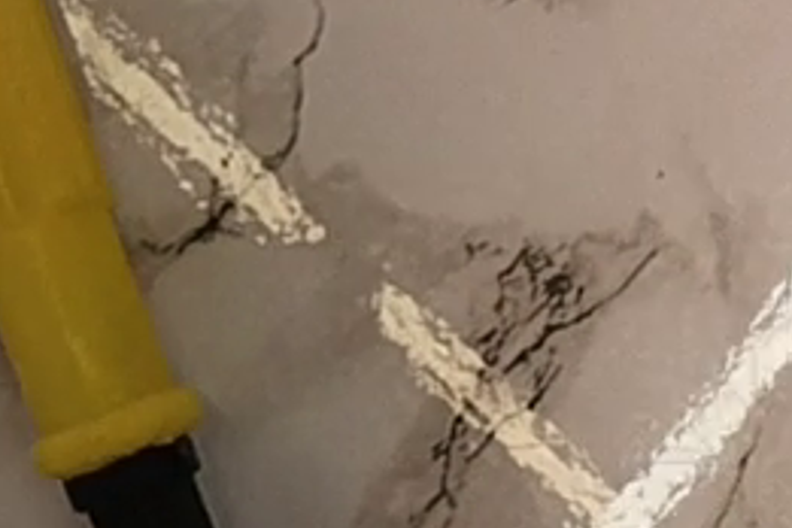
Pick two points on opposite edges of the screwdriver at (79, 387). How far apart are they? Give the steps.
Physical size ≈ 1.5 cm
Opposite edges: (28, 407), (165, 356)
Apparent size = sqrt((165 - 28)^2 + (407 - 356)^2) = 146 px
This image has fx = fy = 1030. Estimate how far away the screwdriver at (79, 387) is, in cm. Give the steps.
Distance = focal length * physical size / apparent size = 1030 * 1.5 / 146 = 10.6 cm
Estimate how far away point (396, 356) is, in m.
0.116
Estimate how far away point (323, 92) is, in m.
0.119
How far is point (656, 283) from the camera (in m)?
0.116
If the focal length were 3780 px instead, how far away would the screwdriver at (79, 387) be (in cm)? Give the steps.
Distance = focal length * physical size / apparent size = 3780 * 1.5 / 146 = 38.8 cm
